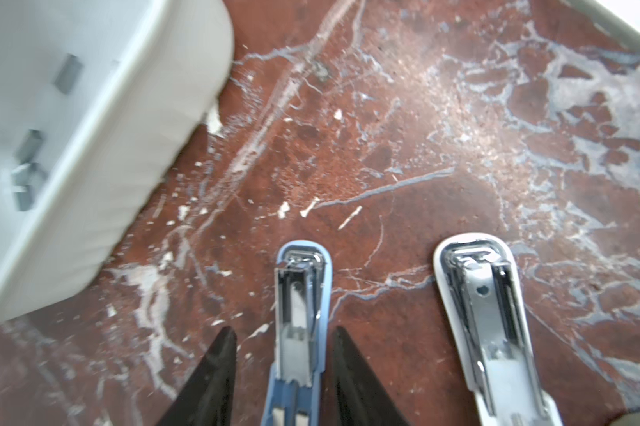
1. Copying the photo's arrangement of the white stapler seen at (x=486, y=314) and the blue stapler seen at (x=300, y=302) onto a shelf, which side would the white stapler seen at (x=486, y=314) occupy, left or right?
right
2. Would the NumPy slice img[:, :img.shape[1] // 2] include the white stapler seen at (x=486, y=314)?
no
